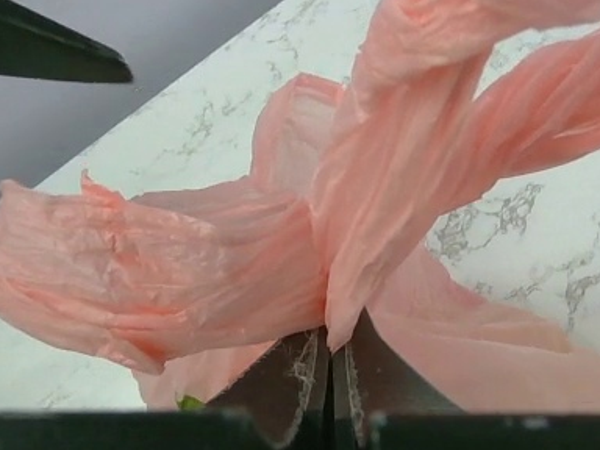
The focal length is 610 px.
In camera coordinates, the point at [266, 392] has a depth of 0.086 metres.
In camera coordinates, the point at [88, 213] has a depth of 0.116 metres.
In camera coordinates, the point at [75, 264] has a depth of 0.114 metres.
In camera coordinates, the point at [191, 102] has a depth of 0.693 metres.
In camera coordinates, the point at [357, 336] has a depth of 0.111 metres.
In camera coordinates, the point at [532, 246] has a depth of 0.431 metres.
